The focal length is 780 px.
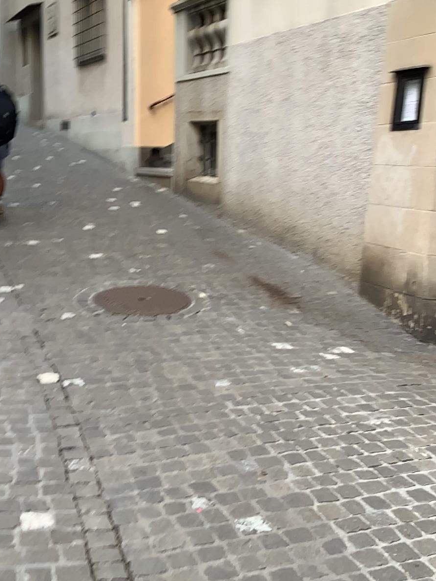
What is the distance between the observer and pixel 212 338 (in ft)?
16.0

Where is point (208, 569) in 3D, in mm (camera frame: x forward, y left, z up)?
(2486, 28, -865)

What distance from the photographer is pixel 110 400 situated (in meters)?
3.83

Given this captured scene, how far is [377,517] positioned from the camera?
2799 millimetres

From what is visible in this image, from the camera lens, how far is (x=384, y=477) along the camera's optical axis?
3119 millimetres

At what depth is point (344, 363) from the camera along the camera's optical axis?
4.59 m

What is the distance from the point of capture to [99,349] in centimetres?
456

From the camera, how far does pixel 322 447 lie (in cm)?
339

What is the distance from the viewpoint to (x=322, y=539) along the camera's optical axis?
2.65 m

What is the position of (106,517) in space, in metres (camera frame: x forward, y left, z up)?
(2.77, 0.39, -0.79)

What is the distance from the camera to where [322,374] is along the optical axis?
171 inches

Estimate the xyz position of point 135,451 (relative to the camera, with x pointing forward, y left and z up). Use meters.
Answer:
(3.30, 0.34, -0.67)
